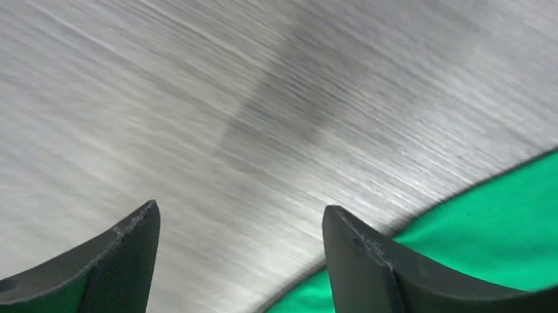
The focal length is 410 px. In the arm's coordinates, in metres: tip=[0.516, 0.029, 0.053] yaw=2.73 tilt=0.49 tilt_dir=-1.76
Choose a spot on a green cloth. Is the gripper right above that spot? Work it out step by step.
Green cloth: pixel (510, 233)
Spot straight below the gripper: (254, 170)
Error right in the picture ≈ 0.115 m
Error up in the picture ≈ -0.023 m
Picture right, in the arm's axes = (cos(yaw), sin(yaw)) = (cos(2.73), sin(2.73)) = (-0.916, 0.400)
Picture up, in the arm's axes = (-sin(yaw), cos(yaw)) = (-0.400, -0.916)
Move = error right × picture right + error up × picture up = 0.115 × (-0.916, 0.400) + (-0.023) × (-0.400, -0.916) = (-0.096, 0.067) m
New position = tip + move = (0.516, 0.029) + (-0.096, 0.067) = (0.420, 0.096) m
Length of the move = √((-0.096)² + 0.067²) = 0.117 m
Lined up (within 0.02 m)? 0.117 ≥ 0.02, so no
